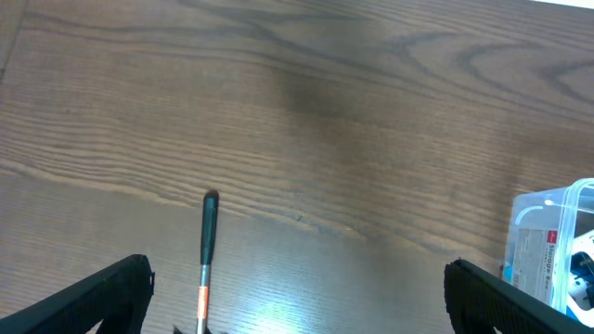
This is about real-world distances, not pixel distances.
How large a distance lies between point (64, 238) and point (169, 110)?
205mm

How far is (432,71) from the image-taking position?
397 millimetres

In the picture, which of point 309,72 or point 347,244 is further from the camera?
point 309,72

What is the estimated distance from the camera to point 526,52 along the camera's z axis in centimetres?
39.9

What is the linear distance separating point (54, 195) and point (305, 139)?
32.8 centimetres

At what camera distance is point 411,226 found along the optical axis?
367 millimetres

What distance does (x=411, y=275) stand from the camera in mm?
358

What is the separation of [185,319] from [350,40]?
16.13 inches

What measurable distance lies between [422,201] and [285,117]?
20.2 centimetres

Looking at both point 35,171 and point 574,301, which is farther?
point 35,171

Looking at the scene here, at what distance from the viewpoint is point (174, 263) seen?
364 mm

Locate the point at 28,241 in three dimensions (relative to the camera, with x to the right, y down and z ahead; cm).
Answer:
(-33.7, 9.3, 37.1)

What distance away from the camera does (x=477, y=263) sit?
1.178 feet

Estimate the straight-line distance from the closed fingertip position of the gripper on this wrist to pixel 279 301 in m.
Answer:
0.290

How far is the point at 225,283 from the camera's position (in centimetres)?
36.0

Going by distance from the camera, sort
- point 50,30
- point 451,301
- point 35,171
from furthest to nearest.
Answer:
1. point 50,30
2. point 35,171
3. point 451,301

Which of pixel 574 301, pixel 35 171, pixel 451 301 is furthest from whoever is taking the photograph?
pixel 35 171

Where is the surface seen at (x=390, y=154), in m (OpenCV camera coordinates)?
(0.115, -0.016, 0.381)

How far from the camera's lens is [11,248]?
370mm

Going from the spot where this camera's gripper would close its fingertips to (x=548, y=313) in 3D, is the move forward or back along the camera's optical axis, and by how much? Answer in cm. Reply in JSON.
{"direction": "back", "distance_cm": 3.3}

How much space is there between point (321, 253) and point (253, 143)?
6.33 inches

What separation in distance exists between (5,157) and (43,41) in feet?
0.545

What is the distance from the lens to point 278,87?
1.303 ft

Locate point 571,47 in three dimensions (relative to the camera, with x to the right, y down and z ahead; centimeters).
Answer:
(36.3, -16.0, 39.9)

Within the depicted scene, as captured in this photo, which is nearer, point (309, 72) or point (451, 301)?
point (451, 301)

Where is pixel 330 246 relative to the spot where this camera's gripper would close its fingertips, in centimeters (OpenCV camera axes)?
(3.9, 6.2, 26.9)

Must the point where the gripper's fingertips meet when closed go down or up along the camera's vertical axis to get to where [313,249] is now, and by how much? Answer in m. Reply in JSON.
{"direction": "down", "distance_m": 0.065}
